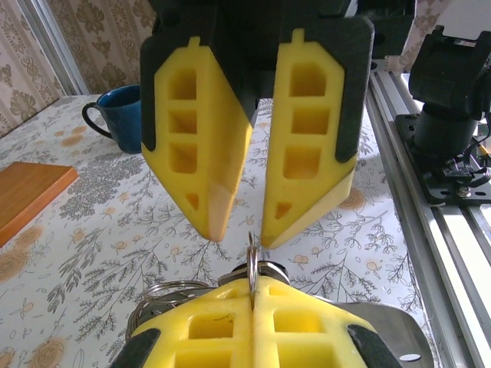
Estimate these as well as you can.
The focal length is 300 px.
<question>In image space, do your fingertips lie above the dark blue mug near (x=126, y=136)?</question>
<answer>no</answer>
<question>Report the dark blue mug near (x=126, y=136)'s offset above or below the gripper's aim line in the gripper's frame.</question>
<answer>down: 6.3 cm</answer>
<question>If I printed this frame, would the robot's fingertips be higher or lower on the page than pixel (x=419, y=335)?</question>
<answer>higher</answer>
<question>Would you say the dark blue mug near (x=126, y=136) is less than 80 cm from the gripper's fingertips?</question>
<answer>yes</answer>
